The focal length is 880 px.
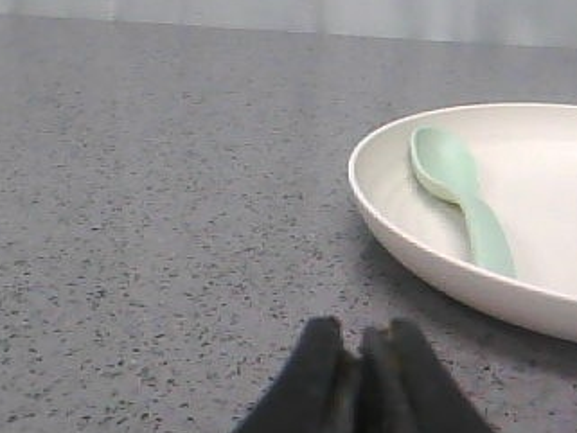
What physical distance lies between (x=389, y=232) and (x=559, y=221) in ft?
0.373

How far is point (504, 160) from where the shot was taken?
17.57 inches

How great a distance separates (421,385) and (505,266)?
0.234 meters

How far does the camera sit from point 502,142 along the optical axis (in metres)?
0.454

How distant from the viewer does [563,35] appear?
743 mm

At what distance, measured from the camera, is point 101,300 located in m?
0.329

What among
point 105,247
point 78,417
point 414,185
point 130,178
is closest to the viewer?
point 78,417

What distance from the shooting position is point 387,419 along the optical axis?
9.9cm

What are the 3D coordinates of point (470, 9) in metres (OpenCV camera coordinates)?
(0.155, -0.177, 0.739)

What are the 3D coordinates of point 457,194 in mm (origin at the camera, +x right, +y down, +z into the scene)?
(73, -9, 377)

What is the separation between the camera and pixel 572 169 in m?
0.443

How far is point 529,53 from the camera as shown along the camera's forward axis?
28.31 inches

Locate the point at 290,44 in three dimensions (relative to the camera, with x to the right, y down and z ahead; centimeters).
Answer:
(0.1, -14.1, 72.0)

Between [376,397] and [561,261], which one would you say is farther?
[561,261]

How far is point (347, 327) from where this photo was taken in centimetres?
31.2

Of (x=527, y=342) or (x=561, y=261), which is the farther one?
(x=561, y=261)

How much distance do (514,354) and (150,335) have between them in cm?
12.4

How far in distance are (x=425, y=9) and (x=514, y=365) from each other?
1.663ft

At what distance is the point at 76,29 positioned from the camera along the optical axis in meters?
0.738

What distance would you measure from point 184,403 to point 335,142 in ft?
0.820

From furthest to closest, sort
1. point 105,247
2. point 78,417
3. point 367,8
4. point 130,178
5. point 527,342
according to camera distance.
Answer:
1. point 367,8
2. point 130,178
3. point 105,247
4. point 527,342
5. point 78,417
